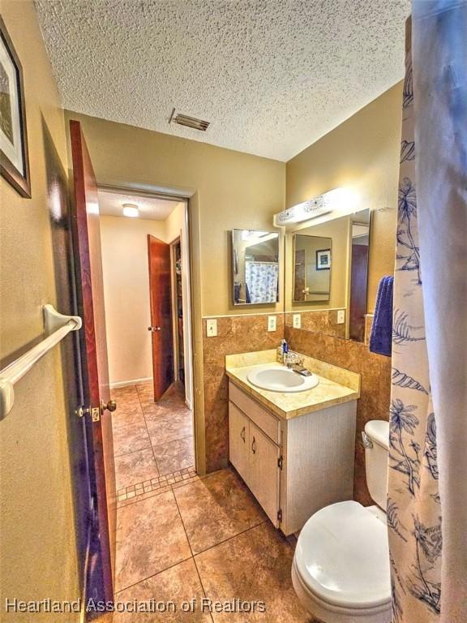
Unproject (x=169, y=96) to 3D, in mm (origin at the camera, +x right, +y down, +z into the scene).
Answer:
(-332, -1119, 1284)

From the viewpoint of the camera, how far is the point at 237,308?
1.89m

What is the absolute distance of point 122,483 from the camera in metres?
1.82

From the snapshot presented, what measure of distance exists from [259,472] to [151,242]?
2.46 metres

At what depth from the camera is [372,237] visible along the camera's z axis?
4.46ft

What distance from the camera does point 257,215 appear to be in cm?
190

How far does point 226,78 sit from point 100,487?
1.95m

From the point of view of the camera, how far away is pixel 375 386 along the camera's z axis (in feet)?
4.35

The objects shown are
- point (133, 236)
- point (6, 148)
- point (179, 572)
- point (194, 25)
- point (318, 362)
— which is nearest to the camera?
point (6, 148)

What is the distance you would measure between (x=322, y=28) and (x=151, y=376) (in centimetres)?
376

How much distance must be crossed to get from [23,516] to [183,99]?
1.77 metres

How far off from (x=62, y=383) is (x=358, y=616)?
1.33 meters

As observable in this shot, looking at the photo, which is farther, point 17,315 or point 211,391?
point 211,391

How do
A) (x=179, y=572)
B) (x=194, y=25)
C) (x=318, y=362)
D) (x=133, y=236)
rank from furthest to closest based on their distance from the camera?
(x=133, y=236) → (x=318, y=362) → (x=179, y=572) → (x=194, y=25)

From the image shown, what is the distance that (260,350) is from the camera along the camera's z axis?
6.44ft

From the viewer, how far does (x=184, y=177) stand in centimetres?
167

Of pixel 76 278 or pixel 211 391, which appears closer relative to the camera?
pixel 76 278

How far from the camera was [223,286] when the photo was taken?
184 cm

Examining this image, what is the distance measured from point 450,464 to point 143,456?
7.33ft

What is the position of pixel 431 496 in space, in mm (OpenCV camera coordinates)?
(405, 378, 502)

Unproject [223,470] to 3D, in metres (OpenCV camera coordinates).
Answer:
(-0.08, 1.24, 1.91)

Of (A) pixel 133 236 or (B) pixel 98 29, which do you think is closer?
(B) pixel 98 29

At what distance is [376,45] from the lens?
1.03 meters
